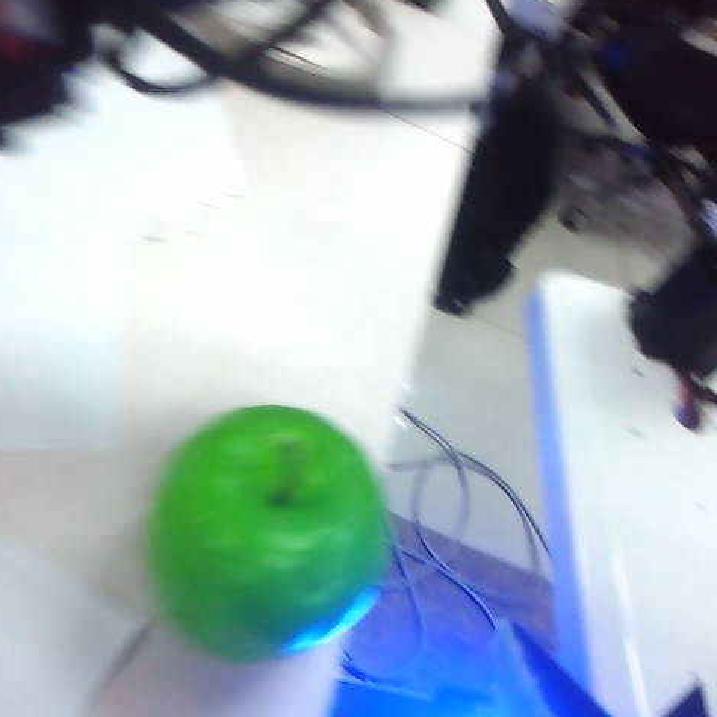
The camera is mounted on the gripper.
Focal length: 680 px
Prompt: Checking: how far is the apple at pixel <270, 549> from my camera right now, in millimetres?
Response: It's about 195 mm away.

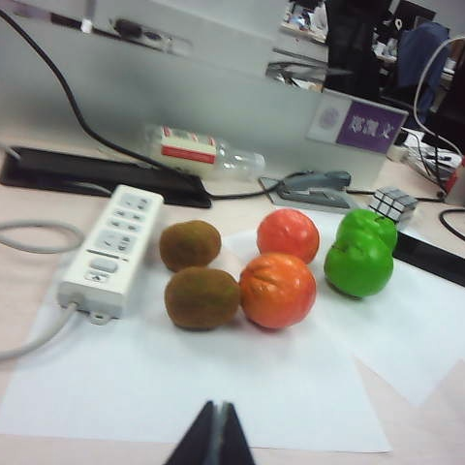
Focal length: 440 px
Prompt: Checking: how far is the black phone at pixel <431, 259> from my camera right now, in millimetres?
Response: It's about 680 mm away.

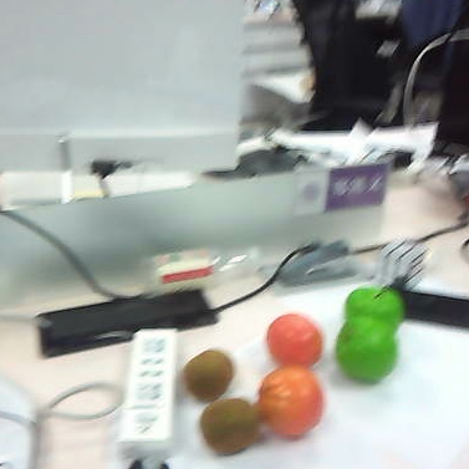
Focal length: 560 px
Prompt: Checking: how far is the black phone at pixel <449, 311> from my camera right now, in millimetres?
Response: It's about 857 mm away.

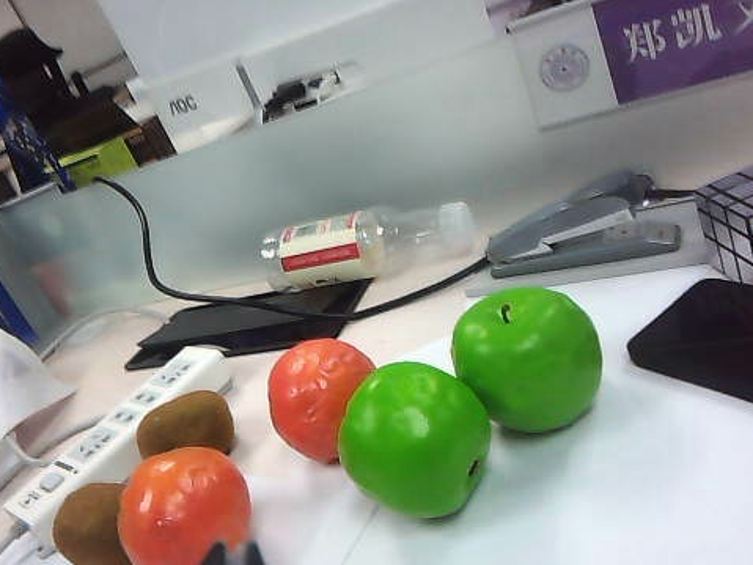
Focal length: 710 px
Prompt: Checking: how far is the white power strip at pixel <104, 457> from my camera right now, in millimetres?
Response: It's about 538 mm away.

